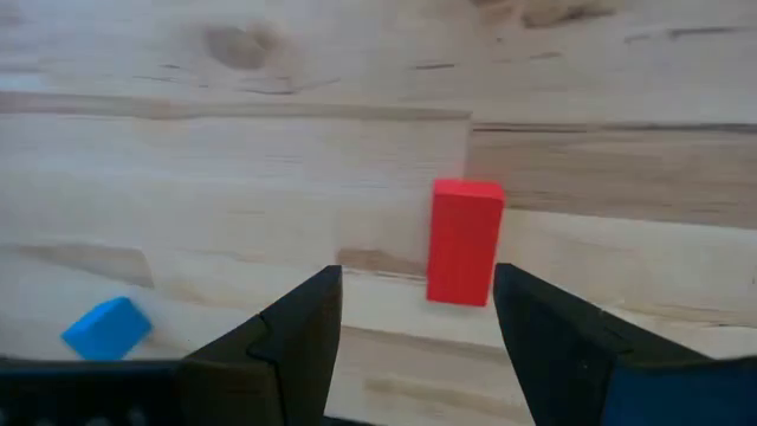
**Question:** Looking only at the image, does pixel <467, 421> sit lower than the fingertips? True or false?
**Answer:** True.

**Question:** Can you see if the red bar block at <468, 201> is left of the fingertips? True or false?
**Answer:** False.

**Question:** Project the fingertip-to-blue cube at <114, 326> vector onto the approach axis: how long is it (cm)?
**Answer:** Approx. 11 centimeters.

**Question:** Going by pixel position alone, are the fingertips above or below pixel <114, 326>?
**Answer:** Above.

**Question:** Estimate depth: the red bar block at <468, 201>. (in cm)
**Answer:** Approx. 16 centimeters.

